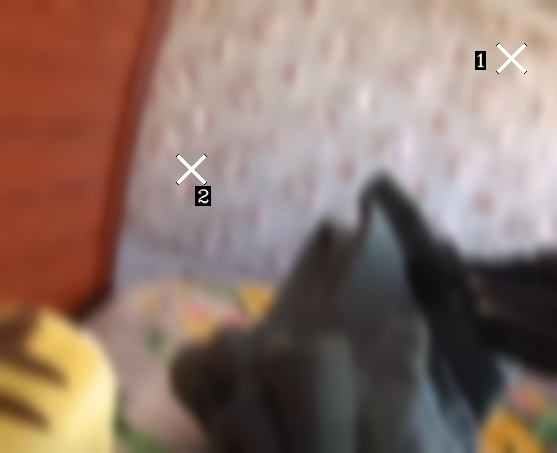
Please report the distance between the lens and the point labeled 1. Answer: 176 centimetres
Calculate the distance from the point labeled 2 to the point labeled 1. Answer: 145 centimetres
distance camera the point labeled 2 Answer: 200 centimetres
